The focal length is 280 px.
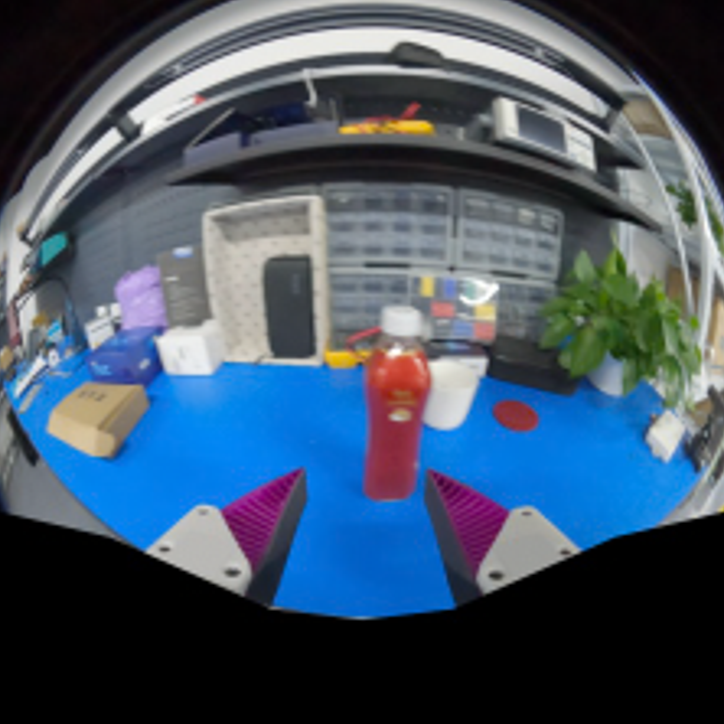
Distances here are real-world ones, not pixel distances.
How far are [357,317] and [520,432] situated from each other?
1.386ft

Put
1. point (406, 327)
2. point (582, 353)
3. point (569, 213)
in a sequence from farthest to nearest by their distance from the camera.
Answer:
point (569, 213) → point (582, 353) → point (406, 327)

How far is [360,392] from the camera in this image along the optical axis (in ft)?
1.713

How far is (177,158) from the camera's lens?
1.921 feet

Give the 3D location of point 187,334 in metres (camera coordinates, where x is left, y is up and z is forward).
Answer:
(0.392, 0.062, 0.552)

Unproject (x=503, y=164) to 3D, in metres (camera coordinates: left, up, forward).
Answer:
(-0.277, 0.386, 0.401)

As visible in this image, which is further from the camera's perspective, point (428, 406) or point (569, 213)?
point (569, 213)

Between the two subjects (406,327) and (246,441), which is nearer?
(406,327)

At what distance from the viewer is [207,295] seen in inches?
23.32

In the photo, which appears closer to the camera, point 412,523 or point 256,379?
point 412,523

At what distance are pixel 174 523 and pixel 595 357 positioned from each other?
0.683 metres

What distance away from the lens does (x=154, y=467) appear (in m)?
0.324

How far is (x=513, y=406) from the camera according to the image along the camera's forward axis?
1.518ft

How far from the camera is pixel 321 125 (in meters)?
0.416

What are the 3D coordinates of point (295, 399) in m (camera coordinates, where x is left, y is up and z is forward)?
(0.120, -0.067, 0.500)

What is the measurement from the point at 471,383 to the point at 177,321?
65.6 cm

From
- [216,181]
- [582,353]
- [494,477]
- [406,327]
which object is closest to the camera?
[406,327]

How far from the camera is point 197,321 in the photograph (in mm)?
606

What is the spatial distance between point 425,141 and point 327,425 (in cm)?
49.2

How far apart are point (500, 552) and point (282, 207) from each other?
59.3 cm

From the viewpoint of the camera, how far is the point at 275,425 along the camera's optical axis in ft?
1.431

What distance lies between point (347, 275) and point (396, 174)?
0.322 meters

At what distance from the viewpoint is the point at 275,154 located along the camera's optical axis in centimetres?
39.8
